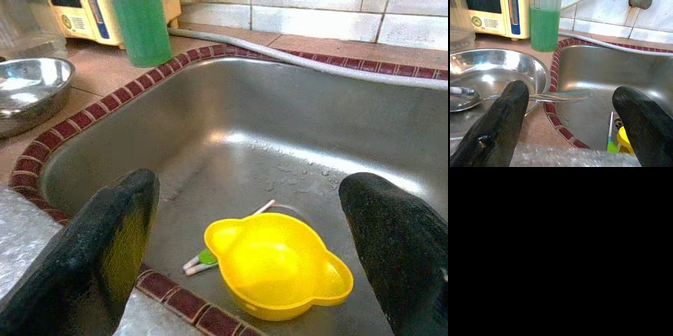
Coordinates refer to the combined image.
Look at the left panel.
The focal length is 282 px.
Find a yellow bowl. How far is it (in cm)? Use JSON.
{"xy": [276, 263], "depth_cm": 28.8}
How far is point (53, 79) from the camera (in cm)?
33.0
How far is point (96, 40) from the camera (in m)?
0.394
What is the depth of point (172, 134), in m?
0.405
